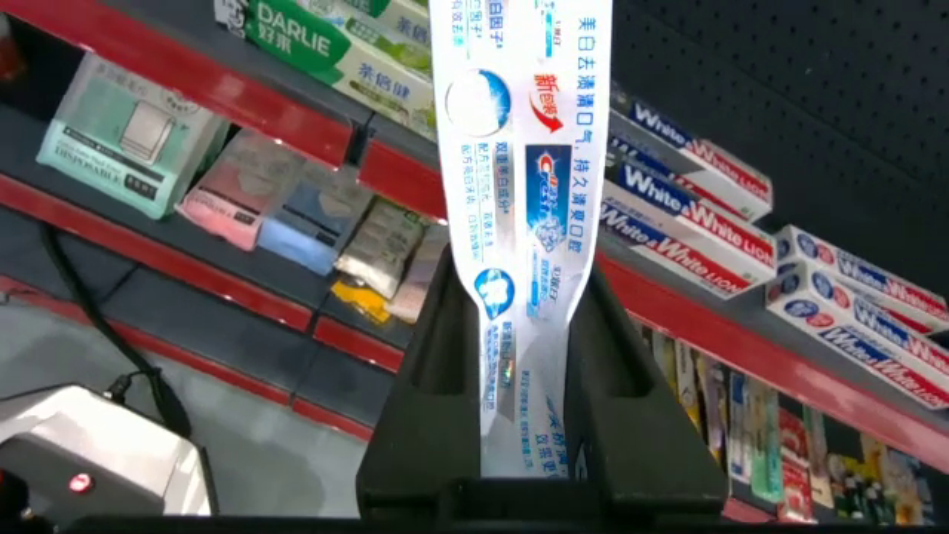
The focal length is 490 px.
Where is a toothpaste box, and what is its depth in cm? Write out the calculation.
Pixel: (808, 298)
Endpoints: (850, 358), (880, 309)
Apparent size = √((880 - 850)² + (358 - 309)²) = 57 px
Actual size ≈ 5.4 cm
Distance from the camera = focal length × actual size / apparent size = 490 × 5.4 / 57 = 46.4 cm
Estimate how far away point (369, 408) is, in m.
1.076
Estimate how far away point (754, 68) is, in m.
0.537
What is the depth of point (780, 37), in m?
0.512
